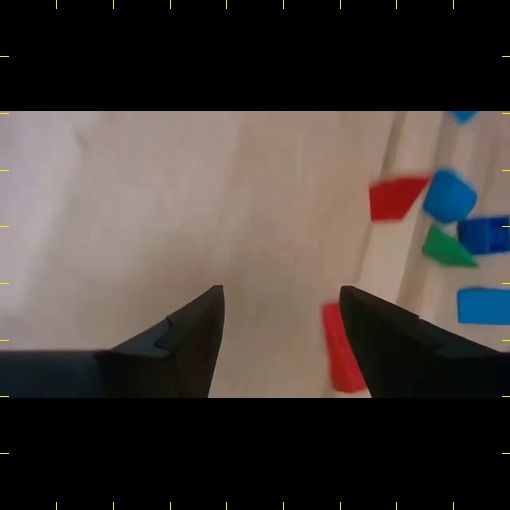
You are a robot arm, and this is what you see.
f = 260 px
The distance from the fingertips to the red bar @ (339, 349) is one hundred millimetres.
